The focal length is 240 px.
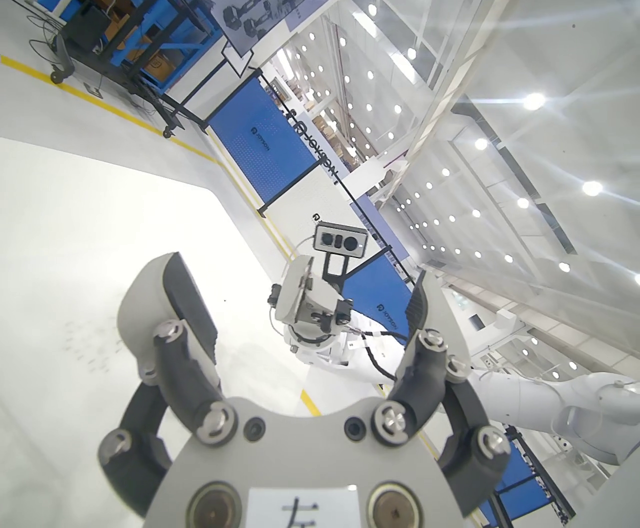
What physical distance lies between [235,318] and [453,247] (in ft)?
23.713

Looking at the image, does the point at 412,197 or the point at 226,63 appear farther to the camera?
the point at 412,197

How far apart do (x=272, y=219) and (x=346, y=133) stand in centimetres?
425.8

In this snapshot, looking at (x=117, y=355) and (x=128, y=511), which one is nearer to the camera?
(x=128, y=511)

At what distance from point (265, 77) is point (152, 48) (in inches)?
65.94

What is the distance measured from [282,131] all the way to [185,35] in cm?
140.8

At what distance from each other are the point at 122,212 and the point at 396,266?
11.223 feet

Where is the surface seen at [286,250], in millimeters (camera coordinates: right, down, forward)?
(-358, -217, 3521)

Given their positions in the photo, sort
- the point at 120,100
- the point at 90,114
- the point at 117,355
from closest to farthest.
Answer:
the point at 117,355
the point at 90,114
the point at 120,100

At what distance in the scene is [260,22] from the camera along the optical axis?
2.089 meters

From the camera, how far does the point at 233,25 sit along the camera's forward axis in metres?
1.970

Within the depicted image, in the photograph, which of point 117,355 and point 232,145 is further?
point 232,145

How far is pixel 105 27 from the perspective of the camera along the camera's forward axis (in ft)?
4.747

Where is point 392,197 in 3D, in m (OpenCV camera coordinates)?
(2.192, -1.810, 6.423)

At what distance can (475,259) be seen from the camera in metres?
6.297

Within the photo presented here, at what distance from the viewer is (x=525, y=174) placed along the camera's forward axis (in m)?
4.106

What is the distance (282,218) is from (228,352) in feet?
10.320

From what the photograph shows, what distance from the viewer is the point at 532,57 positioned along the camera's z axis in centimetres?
292.1

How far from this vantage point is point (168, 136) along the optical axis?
7.423 feet

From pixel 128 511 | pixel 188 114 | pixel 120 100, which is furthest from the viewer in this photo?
pixel 188 114

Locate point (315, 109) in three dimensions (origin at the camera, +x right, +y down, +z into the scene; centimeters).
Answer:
(12.2, -388.2, 587.4)

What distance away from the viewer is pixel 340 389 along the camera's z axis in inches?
102.00

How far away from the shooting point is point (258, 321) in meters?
0.572
